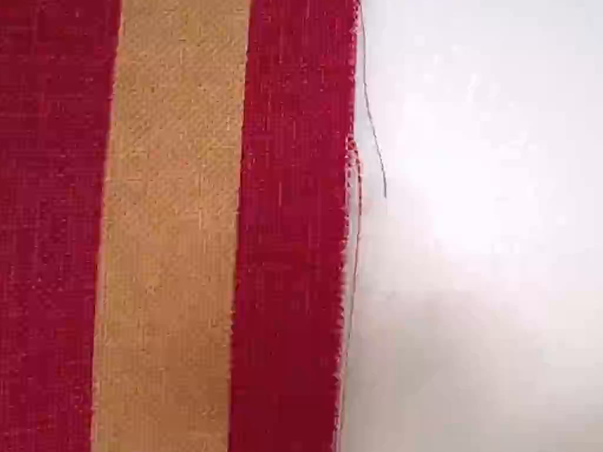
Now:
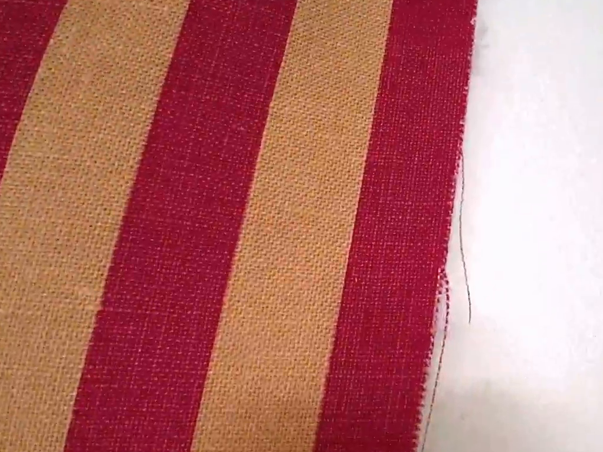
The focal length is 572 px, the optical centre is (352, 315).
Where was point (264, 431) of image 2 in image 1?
[172, 342]
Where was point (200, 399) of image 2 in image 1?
[93, 317]
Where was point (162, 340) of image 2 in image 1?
[37, 256]
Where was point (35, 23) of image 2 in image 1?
out of view
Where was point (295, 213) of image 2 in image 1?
[173, 89]
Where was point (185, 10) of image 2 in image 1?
out of view
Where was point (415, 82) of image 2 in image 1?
out of view
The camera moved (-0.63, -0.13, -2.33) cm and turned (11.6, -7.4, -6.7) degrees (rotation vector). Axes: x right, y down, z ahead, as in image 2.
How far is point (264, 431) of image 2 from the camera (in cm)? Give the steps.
In image 1: (172, 342)
Lens distortion: small
With the camera's turn undone = (172, 342) rotated by (-11.6, 7.4, 6.7) degrees = (238, 441)
Parallax in x = 238 - 264 = -26 px
Pixels from centre = 238 - 352 = -114 px
Depth = (focal length * move right - pixels from centre * move ahead) / parallax = (572 * (-0.63) - (-114) * (-2.33)) / (-26) = (-360.36 - 265.62) / (-26) = -625.98 / (-26) = 24.1 cm
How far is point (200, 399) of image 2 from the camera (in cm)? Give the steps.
In image 1: (93, 317)
Lens distortion: too large to triangulate
Estimated depth ≈ 23.0 cm
